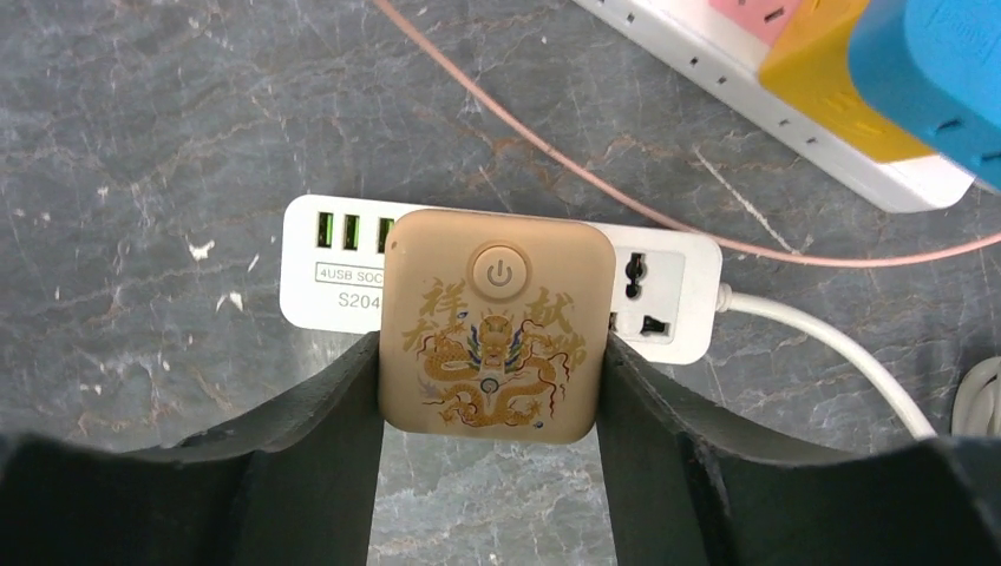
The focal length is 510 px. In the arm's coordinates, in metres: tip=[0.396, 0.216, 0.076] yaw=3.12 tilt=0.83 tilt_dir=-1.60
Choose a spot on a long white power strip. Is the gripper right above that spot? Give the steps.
Long white power strip: pixel (335, 230)
Where the gripper would land: (492, 341)
Gap right in the picture ≈ -0.056 m
Gap up in the picture ≈ 0.035 m
Picture right, in the arm's axes = (cos(yaw), sin(yaw)) = (cos(3.12), sin(3.12)) = (-1.000, 0.022)
Picture up, in the arm's axes = (-sin(yaw), cos(yaw)) = (-0.022, -1.000)
Move = gap right * picture right + gap up * picture up = -0.056 * (-1.000, 0.022) + 0.035 * (-0.022, -1.000) = (0.055, -0.036) m
New position = tip + move = (0.396, 0.216) + (0.055, -0.036) = (0.451, 0.180) m
Length of the move = sqrt(0.055^2 + (-0.036)^2) = 0.066 m
Lined up (within 0.02 m)? 0.066 >= 0.02, so no
